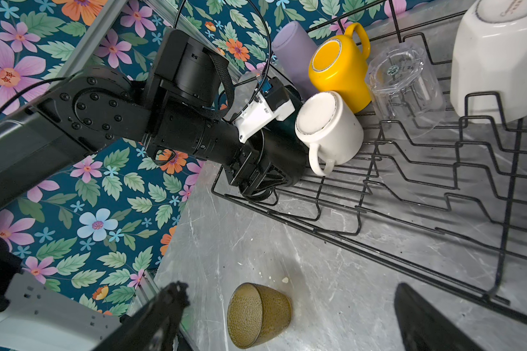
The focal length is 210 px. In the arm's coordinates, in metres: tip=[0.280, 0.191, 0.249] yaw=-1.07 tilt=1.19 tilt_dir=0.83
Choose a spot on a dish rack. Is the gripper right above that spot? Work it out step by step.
Dish rack: at (419, 204)
Where the gripper would land: (412, 313)
Gap right in the image ≈ 0.047 m
Gap up in the image ≈ 0.108 m
Image right, in the arm's axes = (cos(yaw), sin(yaw)) = (cos(-1.07), sin(-1.07)) = (0.480, -0.877)
Image up, in the arm's axes = (-sin(yaw), cos(yaw)) = (0.877, 0.480)
Move = gap right × image right + gap up × image up = 0.047 × (0.480, -0.877) + 0.108 × (0.877, 0.480) = (0.117, 0.011) m
New position = tip + move = (0.280, 0.191) + (0.117, 0.011) = (0.397, 0.202) m
Distance to move = √(0.117² + 0.011²) = 0.118 m
Lined up (within 0.02 m)? 0.118 ≥ 0.02, so no
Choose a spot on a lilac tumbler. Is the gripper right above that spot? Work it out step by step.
Lilac tumbler: at (293, 47)
Where the gripper would land: (412, 313)
Gap right in the image ≈ -0.037 m
Gap up in the image ≈ 0.361 m
Image right, in the arm's axes = (cos(yaw), sin(yaw)) = (cos(-1.07), sin(-1.07)) = (0.480, -0.877)
Image up, in the arm's axes = (-sin(yaw), cos(yaw)) = (0.877, 0.480)
Move = gap right × image right + gap up × image up = -0.037 × (0.480, -0.877) + 0.361 × (0.877, 0.480) = (0.299, 0.206) m
New position = tip + move = (0.280, 0.191) + (0.299, 0.206) = (0.579, 0.397) m
Distance to move = √(0.299² + 0.206²) = 0.363 m
Lined up (within 0.02 m)? 0.363 ≥ 0.02, so no
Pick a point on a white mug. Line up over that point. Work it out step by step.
White mug: at (327, 125)
Where the gripper would land: (412, 313)
Gap right in the image ≈ -0.016 m
Gap up in the image ≈ 0.202 m
Image right, in the arm's axes = (cos(yaw), sin(yaw)) = (cos(-1.07), sin(-1.07)) = (0.480, -0.877)
Image up, in the arm's axes = (-sin(yaw), cos(yaw)) = (0.877, 0.480)
Move = gap right × image right + gap up × image up = -0.016 × (0.480, -0.877) + 0.202 × (0.877, 0.480) = (0.169, 0.111) m
New position = tip + move = (0.280, 0.191) + (0.169, 0.111) = (0.449, 0.302) m
Distance to move = √(0.169² + 0.111²) = 0.202 m
Lined up before moving (within 0.02 m)? 0.202 ≥ 0.02, so no
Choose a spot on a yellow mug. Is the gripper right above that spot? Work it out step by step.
Yellow mug: at (338, 65)
Where the gripper would land: (412, 313)
Gap right in the image ≈ 0.022 m (measured parallel to the ground, though from here the point appears left of the landing spot)
Gap up in the image ≈ 0.275 m
Image right, in the arm's axes = (cos(yaw), sin(yaw)) = (cos(-1.07), sin(-1.07)) = (0.480, -0.877)
Image up, in the arm's axes = (-sin(yaw), cos(yaw)) = (0.877, 0.480)
Move = gap right × image right + gap up × image up = 0.022 × (0.480, -0.877) + 0.275 × (0.877, 0.480) = (0.252, 0.113) m
New position = tip + move = (0.280, 0.191) + (0.252, 0.113) = (0.532, 0.304) m
Distance to move = √(0.252² + 0.113²) = 0.276 m
Lined up (within 0.02 m)? 0.276 ≥ 0.02, so no
